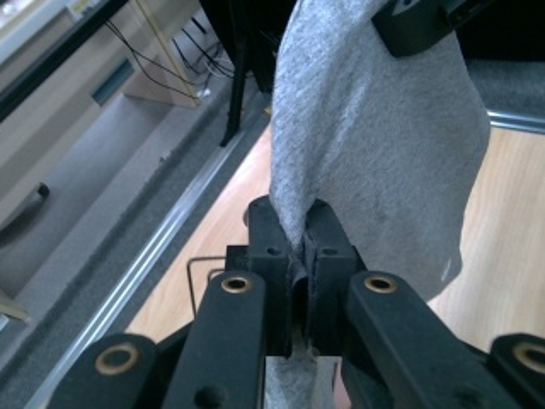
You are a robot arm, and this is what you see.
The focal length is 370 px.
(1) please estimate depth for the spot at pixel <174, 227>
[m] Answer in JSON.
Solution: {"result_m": 1.36}
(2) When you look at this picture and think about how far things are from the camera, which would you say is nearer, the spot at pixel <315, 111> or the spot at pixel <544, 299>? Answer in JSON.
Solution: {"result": "spot at pixel <315, 111>"}
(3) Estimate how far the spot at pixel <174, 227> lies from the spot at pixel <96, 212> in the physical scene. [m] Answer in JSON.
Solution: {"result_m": 0.42}
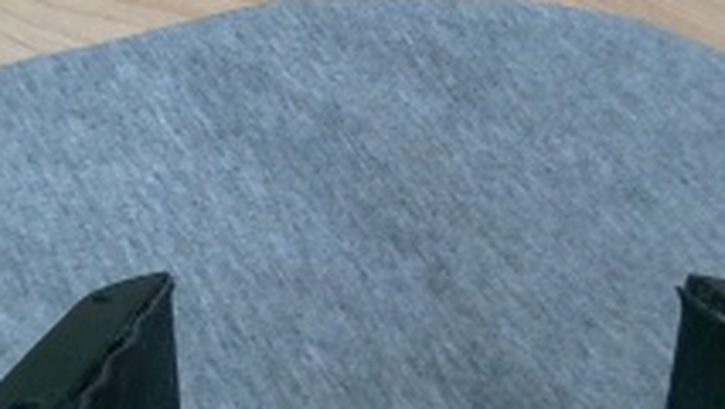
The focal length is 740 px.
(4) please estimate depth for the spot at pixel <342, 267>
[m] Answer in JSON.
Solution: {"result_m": 0.14}
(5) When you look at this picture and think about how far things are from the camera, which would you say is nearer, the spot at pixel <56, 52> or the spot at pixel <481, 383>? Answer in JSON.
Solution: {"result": "spot at pixel <481, 383>"}
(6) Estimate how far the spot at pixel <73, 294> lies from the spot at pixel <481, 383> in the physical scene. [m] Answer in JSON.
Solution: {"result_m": 0.08}
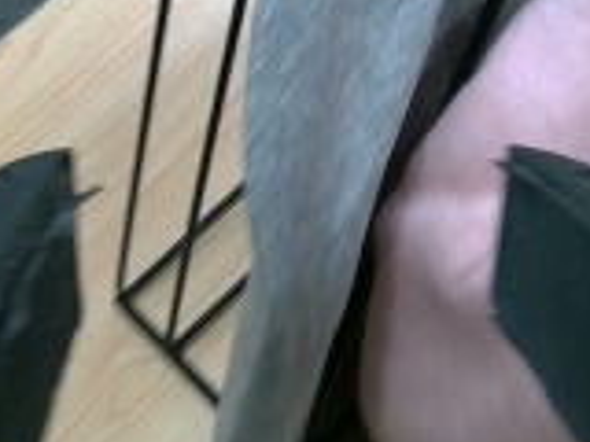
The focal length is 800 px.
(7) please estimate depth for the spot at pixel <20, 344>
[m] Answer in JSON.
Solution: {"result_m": 0.08}
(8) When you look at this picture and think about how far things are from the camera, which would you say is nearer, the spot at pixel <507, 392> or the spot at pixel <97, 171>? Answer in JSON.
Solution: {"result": "spot at pixel <507, 392>"}
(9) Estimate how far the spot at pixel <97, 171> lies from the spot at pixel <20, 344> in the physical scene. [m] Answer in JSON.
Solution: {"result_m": 0.27}
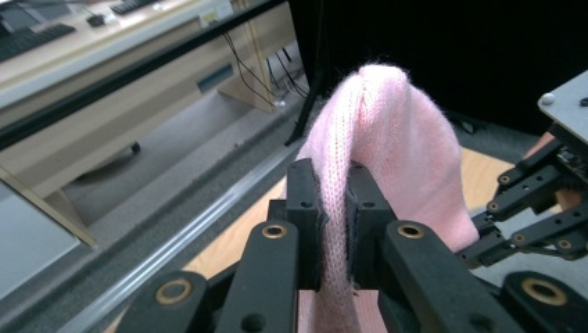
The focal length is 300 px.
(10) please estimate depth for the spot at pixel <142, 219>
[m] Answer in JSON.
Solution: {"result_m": 1.40}
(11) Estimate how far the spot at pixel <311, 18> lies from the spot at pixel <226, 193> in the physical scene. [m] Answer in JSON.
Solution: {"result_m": 0.89}
